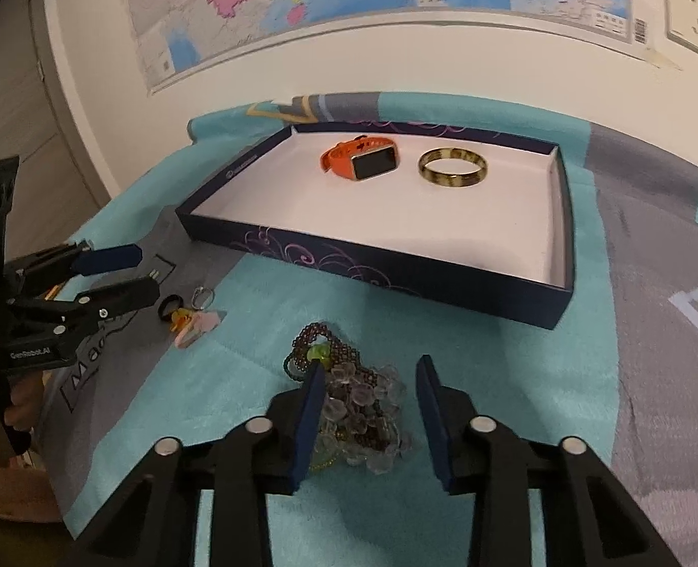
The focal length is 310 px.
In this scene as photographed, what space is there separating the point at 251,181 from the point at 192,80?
1.387ft

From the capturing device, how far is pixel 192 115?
55.1cm

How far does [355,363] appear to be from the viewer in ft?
0.46

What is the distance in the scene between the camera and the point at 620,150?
21.6 centimetres

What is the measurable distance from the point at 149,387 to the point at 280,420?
135 mm

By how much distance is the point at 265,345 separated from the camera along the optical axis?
0.17 m

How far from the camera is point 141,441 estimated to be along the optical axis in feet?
0.44

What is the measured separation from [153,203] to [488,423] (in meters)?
0.43

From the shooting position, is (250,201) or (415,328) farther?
(250,201)

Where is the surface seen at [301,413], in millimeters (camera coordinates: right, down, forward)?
(-14, 37, 83)

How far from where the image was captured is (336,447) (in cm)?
11.9

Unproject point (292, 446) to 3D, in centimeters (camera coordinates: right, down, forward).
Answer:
(-1.5, 4.1, 7.1)

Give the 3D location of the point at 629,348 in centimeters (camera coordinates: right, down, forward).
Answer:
(15.2, 3.5, 11.6)

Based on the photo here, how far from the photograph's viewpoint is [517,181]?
229mm

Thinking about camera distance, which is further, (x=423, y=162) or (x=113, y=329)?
(x=423, y=162)

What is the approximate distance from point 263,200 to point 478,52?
28.4cm

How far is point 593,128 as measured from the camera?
8.89 inches

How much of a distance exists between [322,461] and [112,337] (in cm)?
19.8

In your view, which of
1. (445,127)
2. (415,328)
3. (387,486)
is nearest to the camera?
(387,486)

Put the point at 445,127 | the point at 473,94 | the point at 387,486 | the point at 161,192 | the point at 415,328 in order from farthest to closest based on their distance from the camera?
the point at 161,192, the point at 473,94, the point at 445,127, the point at 415,328, the point at 387,486

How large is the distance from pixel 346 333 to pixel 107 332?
0.20 metres

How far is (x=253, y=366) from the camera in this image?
0.16 m

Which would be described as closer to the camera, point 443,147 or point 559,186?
point 559,186
